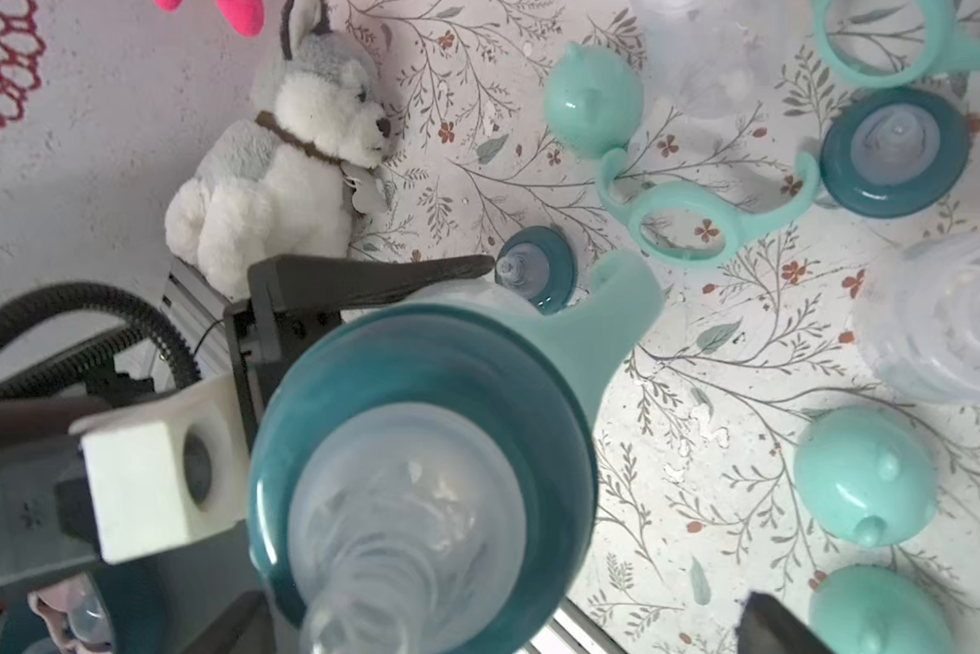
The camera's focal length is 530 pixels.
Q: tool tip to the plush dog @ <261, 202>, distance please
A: 419 millimetres
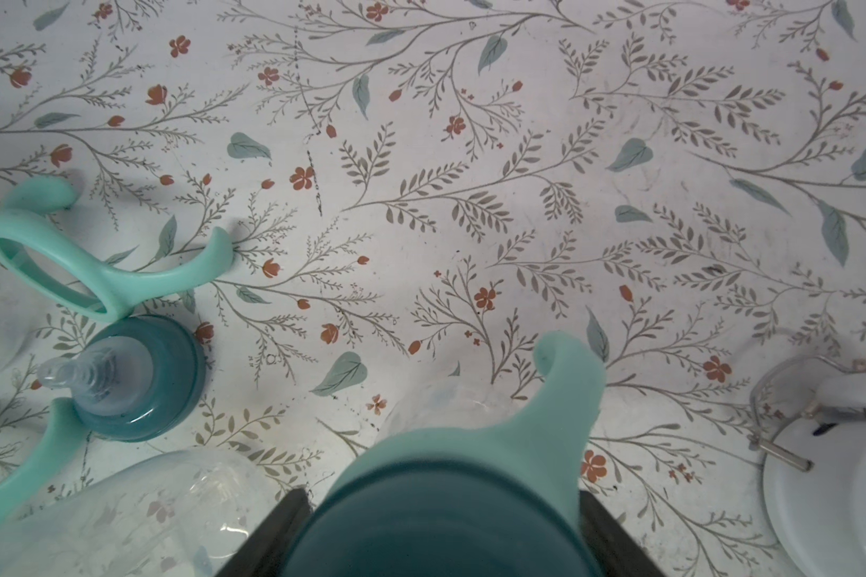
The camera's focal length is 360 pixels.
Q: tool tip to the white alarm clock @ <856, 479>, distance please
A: 192 millimetres
